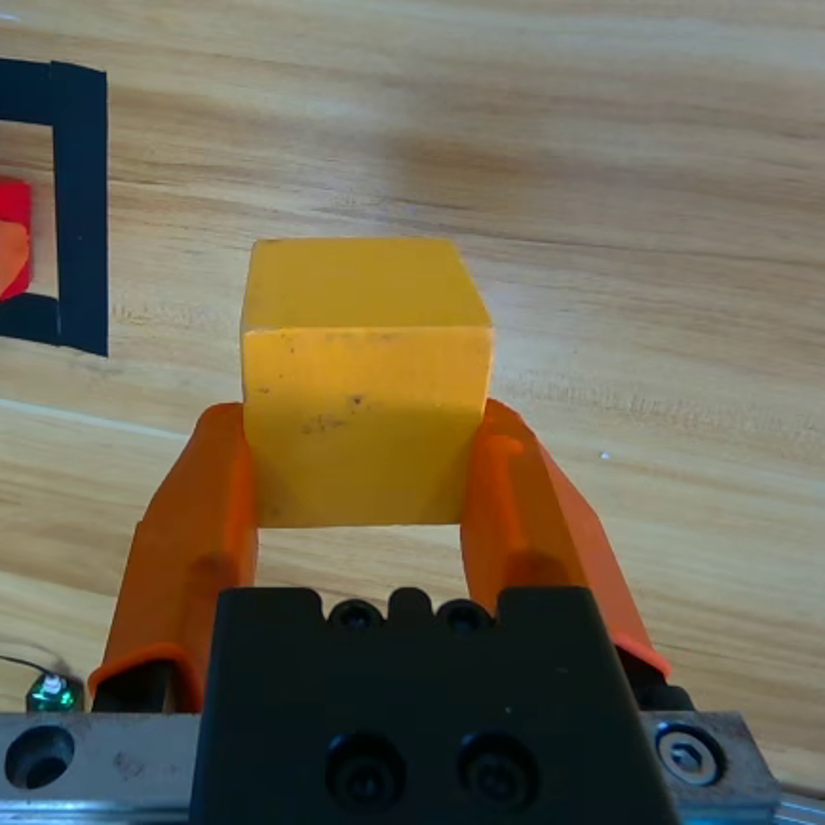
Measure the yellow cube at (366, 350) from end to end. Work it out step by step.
Actual size ≈ 5.4 cm
Opposite edges: (366, 240), (366, 523)
Size in pixels = 523 - 240 = 283 px
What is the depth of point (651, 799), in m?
0.06
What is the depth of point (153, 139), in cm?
24.8
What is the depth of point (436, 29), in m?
0.22
